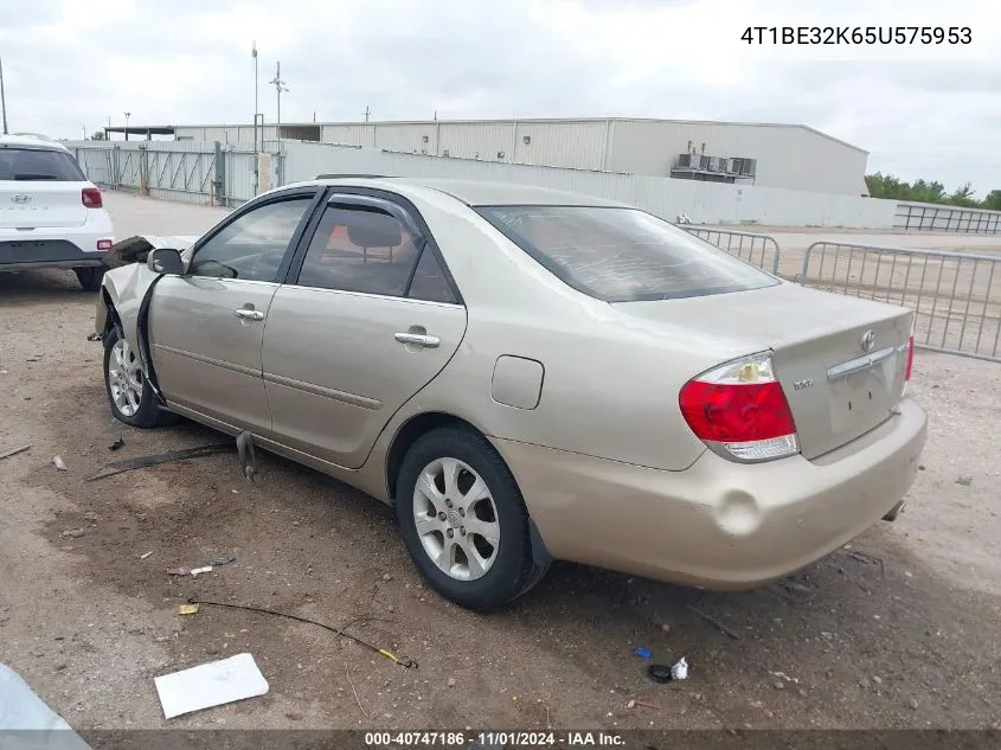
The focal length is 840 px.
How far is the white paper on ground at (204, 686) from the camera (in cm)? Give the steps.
Opposite edges: (159, 700), (261, 672)
Real size ≈ 34.8 cm
Size in the image = sqrt((261 - 159)^2 + (700 - 672)^2) = 106 px
Depth = focal length * real size / size in the image = 840 * 34.8 / 106 = 275.8 cm
